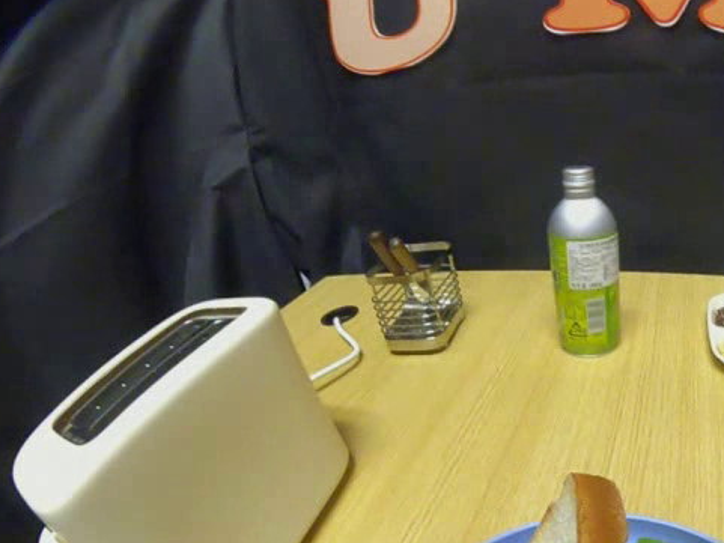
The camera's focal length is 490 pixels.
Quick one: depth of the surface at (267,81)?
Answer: 101.5cm
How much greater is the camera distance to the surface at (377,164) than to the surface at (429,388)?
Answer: 49.5cm
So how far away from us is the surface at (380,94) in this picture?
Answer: 86.9cm
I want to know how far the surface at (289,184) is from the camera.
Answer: 110.2cm
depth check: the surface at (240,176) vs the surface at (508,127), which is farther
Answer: the surface at (240,176)
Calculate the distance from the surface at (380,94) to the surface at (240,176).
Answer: 35.9cm
